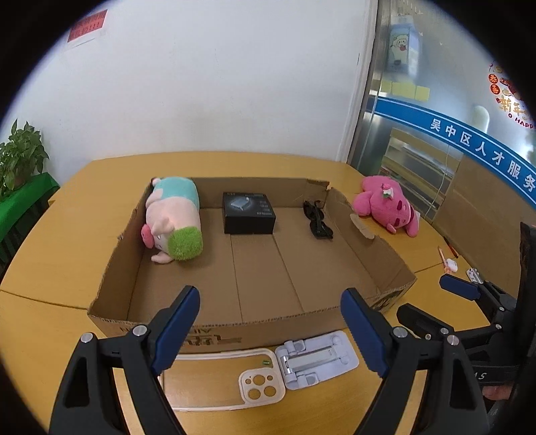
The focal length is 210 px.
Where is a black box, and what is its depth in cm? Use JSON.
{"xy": [249, 218], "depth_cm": 39.1}
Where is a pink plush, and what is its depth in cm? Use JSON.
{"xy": [389, 204], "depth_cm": 49.7}
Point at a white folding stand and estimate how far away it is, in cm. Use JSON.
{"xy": [317, 360], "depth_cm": 21.3}
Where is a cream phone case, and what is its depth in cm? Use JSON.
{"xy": [235, 381], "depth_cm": 19.5}
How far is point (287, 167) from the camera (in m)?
0.818
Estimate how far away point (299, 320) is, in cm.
20.2
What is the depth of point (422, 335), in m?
0.104
